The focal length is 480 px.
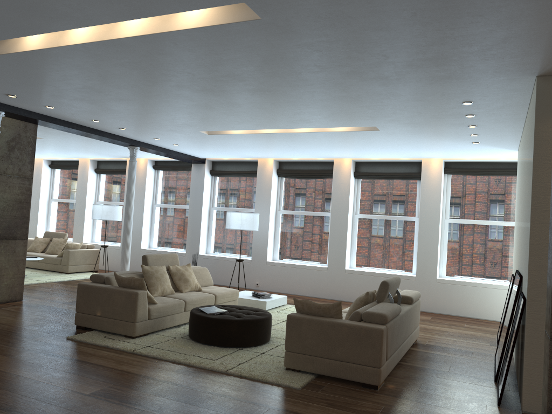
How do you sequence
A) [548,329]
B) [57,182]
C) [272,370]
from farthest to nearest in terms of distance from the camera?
[57,182]
[272,370]
[548,329]

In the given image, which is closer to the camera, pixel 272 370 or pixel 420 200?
pixel 272 370

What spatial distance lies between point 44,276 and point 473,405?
30.9 ft

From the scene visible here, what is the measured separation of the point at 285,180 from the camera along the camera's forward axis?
1118cm

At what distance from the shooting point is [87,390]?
4.06 metres

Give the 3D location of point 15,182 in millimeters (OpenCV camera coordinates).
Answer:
(-4136, -389, 7585)

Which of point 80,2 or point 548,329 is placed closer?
point 548,329

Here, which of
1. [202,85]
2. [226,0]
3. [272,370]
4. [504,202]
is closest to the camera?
[226,0]

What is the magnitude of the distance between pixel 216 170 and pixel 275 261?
277cm

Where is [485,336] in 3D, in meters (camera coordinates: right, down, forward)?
(3.25, 2.00, 7.42)

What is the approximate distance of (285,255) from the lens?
11.0m

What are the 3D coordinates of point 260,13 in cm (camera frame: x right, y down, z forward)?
(-11, -138, 341)

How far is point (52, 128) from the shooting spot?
26.7 ft

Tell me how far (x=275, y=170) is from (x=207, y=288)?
4.01 m

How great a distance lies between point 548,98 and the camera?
14.0ft

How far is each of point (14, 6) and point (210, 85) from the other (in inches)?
83.8

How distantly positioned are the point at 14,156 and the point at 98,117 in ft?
4.91

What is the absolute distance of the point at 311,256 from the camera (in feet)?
35.3

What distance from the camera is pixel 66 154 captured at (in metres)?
12.5

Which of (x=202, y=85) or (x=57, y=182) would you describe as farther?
(x=57, y=182)

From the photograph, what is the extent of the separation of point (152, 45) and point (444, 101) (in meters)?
3.18

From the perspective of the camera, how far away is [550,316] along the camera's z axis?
242cm

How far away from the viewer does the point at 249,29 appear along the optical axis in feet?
12.1
